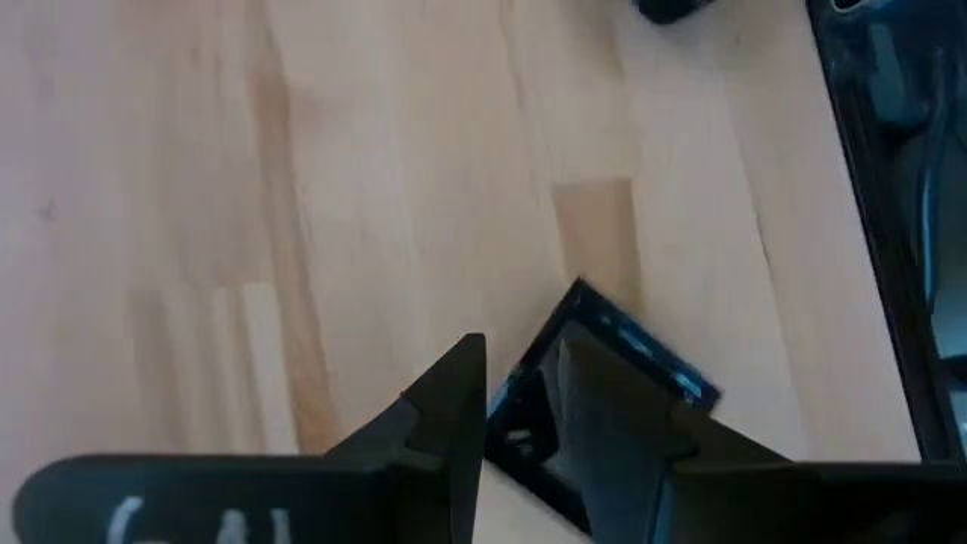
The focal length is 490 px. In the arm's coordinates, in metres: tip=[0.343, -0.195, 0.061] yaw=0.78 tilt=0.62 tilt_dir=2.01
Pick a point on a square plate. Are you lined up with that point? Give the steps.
Square plate: at (606, 395)
Spot straight below the gripper: (481, 371)
Offset right in the image ≈ 0.001 m
Offset up in the image ≈ -0.007 m
Image right, in the arm's axes = (cos(yaw), sin(yaw)) = (cos(0.78), sin(0.78)) = (0.711, 0.703)
Image up, in the arm's axes = (-sin(yaw), cos(yaw)) = (-0.703, 0.711)
Move = offset right × image right + offset up × image up = 0.001 × (0.711, 0.703) + (-0.007) × (-0.703, 0.711) = (0.006, -0.004) m
Target = tip + move = (0.343, -0.195) + (0.006, -0.004) = (0.349, -0.199) m
Distance to move = √(0.006² + (-0.004)²) = 0.007 m
Lined up (within 0.02 m)? 0.007 < 0.02, so yes
